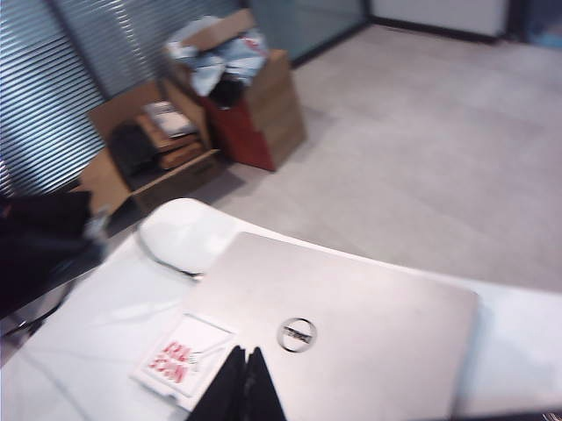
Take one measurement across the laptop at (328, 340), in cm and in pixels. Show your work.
True span: about 31.6 cm
Edges: (185, 306), (458, 371)
Apparent span = sqrt((458 - 185)^2 + (371 - 306)^2) = 281 px
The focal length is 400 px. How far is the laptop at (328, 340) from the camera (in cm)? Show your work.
Depth = focal length * true span / apparent span = 400 * 31.6 / 281 = 45.0 cm
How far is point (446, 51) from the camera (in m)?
2.310
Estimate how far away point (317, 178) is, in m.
1.768
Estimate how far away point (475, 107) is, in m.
1.845
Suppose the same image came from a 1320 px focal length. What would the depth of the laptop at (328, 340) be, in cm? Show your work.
Depth = focal length * true span / apparent span = 1320 * 31.6 / 281 = 148.4 cm
